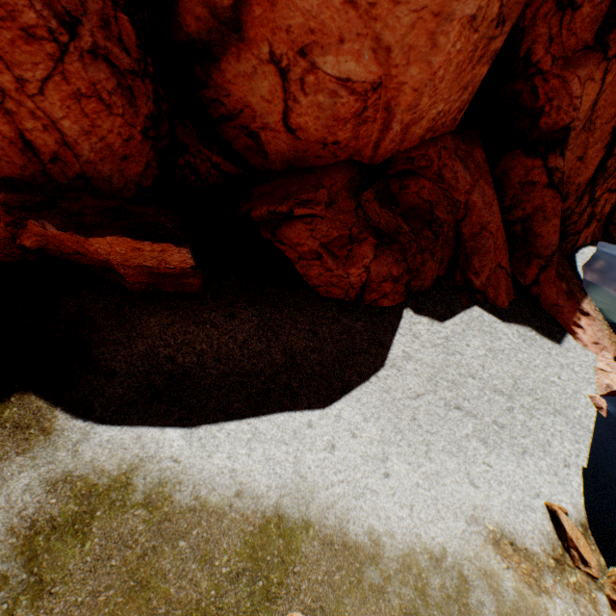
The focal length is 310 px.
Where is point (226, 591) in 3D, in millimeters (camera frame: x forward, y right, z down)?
(5664, -1496, 5213)

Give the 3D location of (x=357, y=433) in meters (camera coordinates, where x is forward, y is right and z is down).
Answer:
(8.29, 1.33, 3.38)

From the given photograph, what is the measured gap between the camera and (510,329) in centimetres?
1303

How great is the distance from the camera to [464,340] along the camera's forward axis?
451 inches

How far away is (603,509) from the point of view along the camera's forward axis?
31.2 ft

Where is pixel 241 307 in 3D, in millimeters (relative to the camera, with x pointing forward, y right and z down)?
(9500, -2063, -15)

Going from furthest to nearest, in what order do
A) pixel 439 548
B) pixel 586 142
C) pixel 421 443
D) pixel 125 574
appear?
1. pixel 586 142
2. pixel 421 443
3. pixel 439 548
4. pixel 125 574

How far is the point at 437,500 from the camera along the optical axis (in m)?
7.65

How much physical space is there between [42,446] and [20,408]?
0.92m

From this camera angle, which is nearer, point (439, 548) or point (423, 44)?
point (439, 548)

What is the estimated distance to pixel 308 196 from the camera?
35.7 feet

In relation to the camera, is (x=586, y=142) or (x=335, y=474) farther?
(x=586, y=142)

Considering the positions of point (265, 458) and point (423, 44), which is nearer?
point (265, 458)

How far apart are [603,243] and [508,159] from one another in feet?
72.4

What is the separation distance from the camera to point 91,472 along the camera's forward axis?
21.0 feet

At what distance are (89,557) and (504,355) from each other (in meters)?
13.6

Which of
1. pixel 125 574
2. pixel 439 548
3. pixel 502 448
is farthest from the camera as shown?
pixel 502 448

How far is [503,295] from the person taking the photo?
543 inches

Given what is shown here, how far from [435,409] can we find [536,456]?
3.75 metres

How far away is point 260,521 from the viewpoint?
6438 millimetres

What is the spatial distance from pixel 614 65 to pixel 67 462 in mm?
26029

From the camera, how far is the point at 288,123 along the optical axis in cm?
1220

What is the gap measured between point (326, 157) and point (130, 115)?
7260 mm
